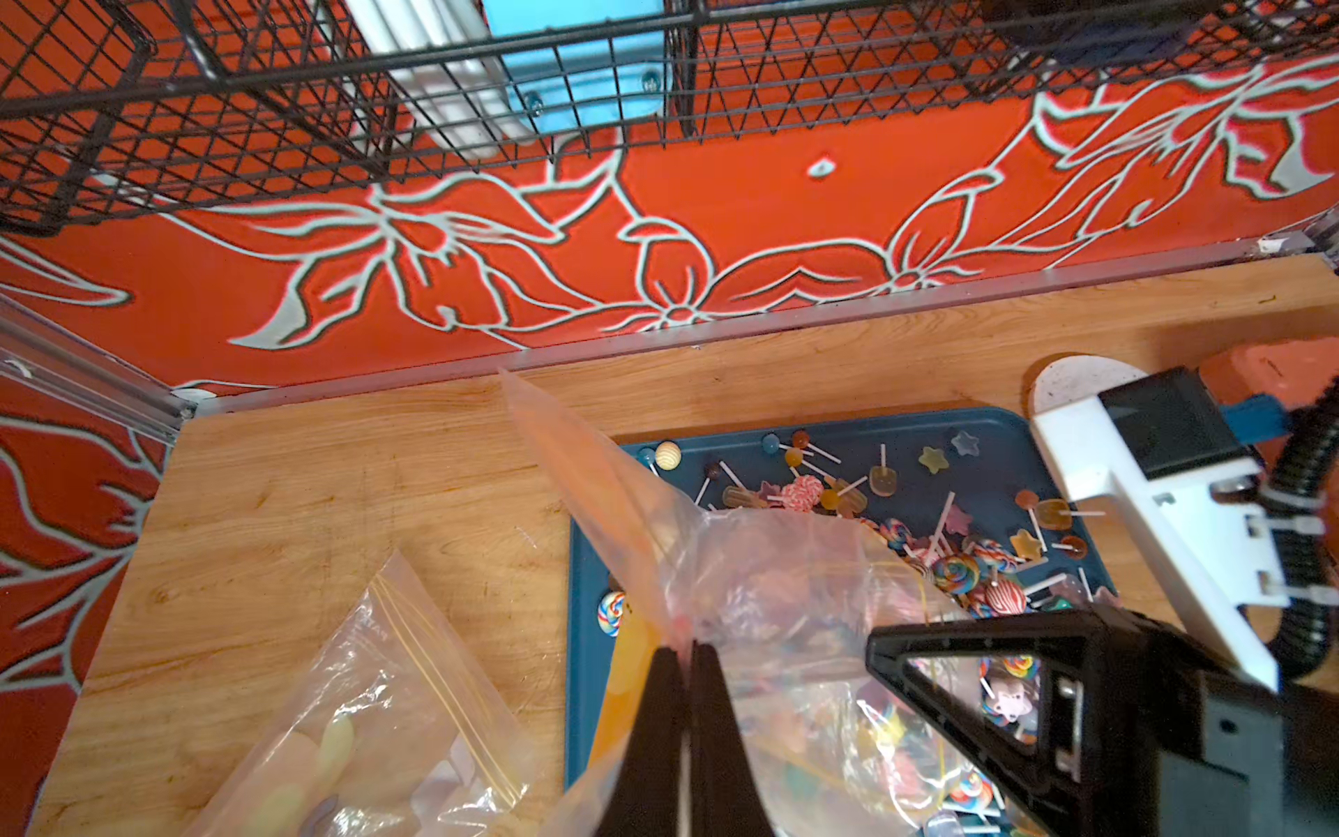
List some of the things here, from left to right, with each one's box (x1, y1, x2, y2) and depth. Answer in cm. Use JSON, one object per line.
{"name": "light blue plastic box", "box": [483, 0, 672, 134], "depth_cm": 13.4}
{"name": "blue tray", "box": [565, 407, 1115, 786], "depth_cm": 37.0}
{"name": "lollipop", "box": [597, 591, 625, 636], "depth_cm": 33.6}
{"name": "white round object", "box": [654, 441, 682, 471], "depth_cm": 38.3}
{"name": "lollipop", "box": [780, 483, 813, 513], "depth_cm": 36.4}
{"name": "lollipop", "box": [934, 555, 980, 596], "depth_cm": 30.5}
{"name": "lollipop", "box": [969, 538, 1021, 572], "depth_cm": 32.5}
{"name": "lollipop", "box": [985, 579, 1028, 615], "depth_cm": 29.9}
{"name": "star-shaped candy", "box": [1010, 529, 1041, 561], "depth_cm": 34.4}
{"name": "white round object", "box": [1029, 355, 1147, 416], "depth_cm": 40.3}

